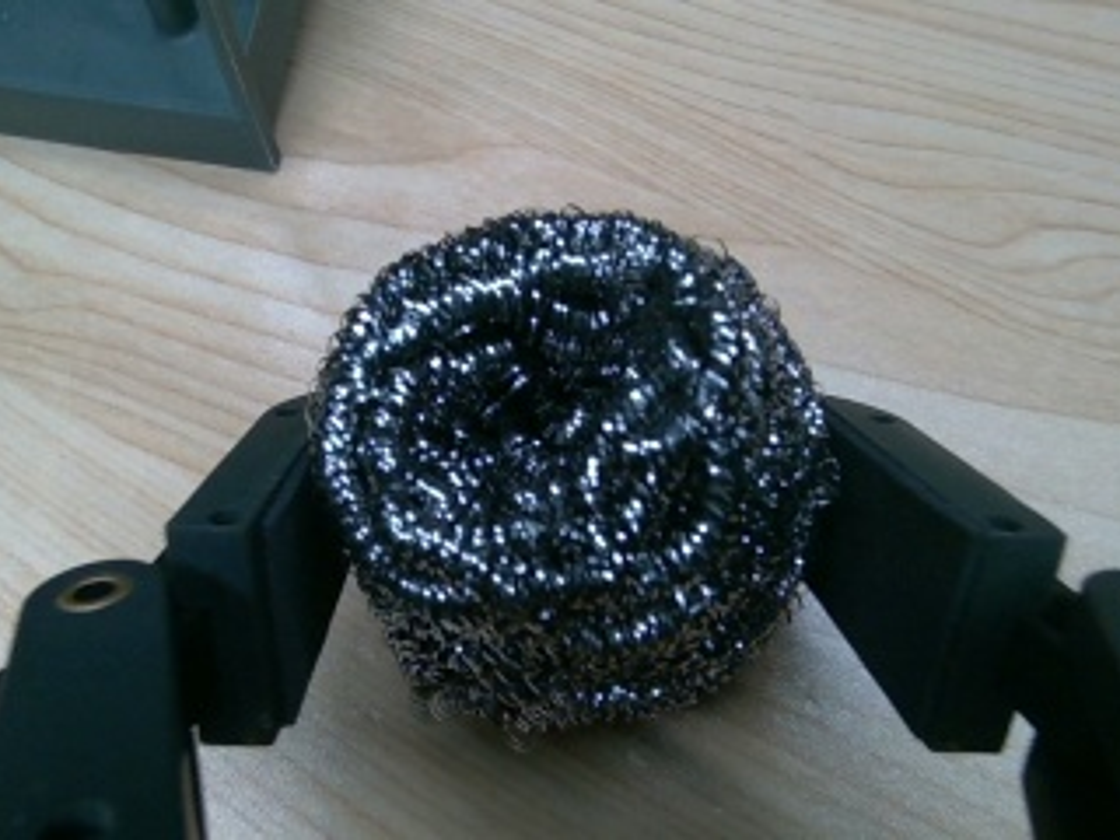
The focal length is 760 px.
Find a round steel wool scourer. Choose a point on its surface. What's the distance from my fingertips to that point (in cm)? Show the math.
Where the fingertips would meet: pixel (569, 463), depth ≈ 11.2 cm
Round steel wool scourer: pixel (575, 467), depth ≈ 6.8 cm
Ahead = object depth − fingertip depth = 6.8 − 11.2 = -4.4 cm
Right of the fingertips ≈ -0.3 cm
Down from the fingertips ≈ -0.2 cm
Straight-line distance = √(ahead² + right² + down²) = √((-4.4)² + (-0.3)² + (-0.2)²) = 4.4 cm
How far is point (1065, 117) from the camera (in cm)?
14.9
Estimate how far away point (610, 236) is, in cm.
7.4
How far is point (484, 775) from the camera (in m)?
0.102
